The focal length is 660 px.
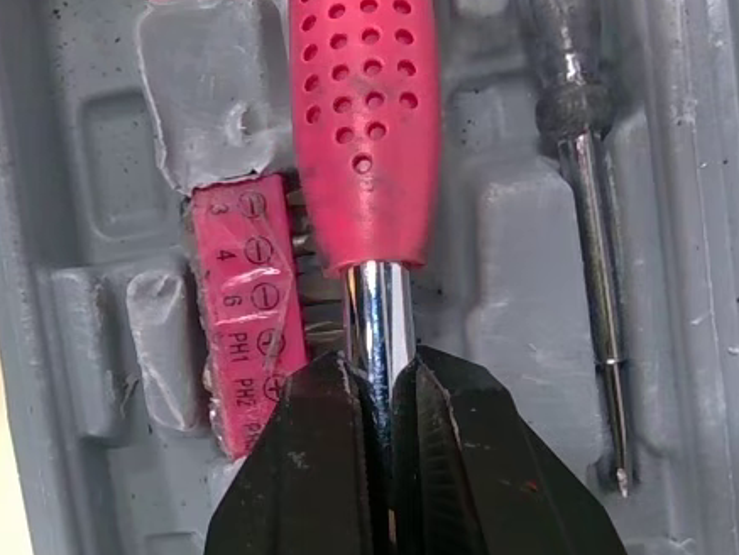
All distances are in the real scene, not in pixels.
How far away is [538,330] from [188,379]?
6.0 centimetres

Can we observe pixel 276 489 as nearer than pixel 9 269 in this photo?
Yes

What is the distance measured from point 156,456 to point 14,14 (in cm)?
8.4

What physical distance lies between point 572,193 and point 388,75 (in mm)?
37

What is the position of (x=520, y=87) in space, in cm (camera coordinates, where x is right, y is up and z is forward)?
(2.5, 3.2, 11.3)

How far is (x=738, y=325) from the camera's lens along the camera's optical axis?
10.5 cm

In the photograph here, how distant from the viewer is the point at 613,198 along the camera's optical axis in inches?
4.28

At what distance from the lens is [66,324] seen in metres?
0.116

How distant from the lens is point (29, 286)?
0.369 feet

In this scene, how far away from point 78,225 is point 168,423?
0.040 m

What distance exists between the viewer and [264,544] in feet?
0.199

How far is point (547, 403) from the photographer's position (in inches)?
4.29

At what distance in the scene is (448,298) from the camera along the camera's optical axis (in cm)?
11.1

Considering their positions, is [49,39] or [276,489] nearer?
[276,489]

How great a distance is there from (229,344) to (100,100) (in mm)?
51

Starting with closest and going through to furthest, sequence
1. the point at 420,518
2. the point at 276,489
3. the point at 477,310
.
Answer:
the point at 276,489 < the point at 420,518 < the point at 477,310

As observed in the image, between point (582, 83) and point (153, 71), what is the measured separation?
0.071m

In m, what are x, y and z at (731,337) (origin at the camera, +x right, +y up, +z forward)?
(0.056, -0.009, 0.105)

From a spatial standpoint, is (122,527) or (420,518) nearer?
(420,518)

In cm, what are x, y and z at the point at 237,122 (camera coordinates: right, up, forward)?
(-2.2, 2.6, 10.9)

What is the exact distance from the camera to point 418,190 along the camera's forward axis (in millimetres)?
97

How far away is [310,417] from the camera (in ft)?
0.249

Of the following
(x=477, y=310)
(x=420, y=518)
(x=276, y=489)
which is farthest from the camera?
(x=477, y=310)
